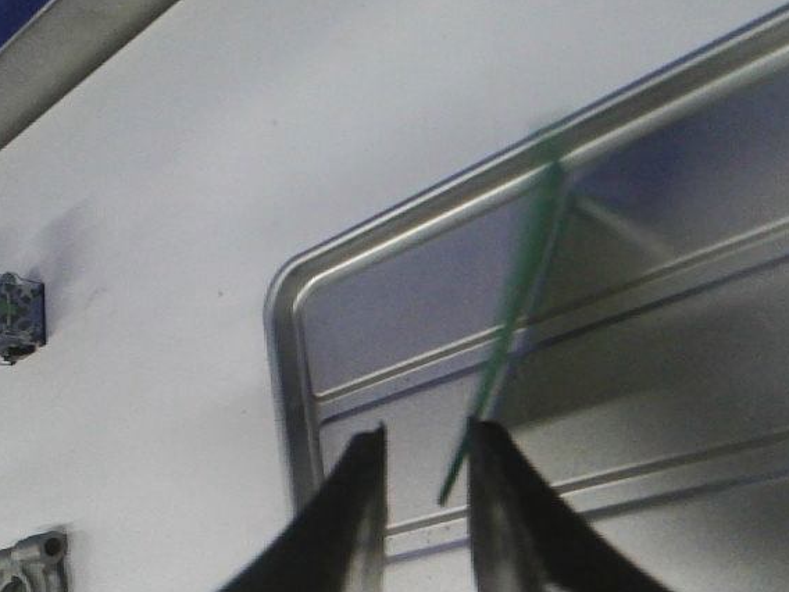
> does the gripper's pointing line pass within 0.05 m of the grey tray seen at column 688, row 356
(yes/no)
No
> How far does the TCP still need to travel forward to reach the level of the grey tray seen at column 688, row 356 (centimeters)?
5 cm
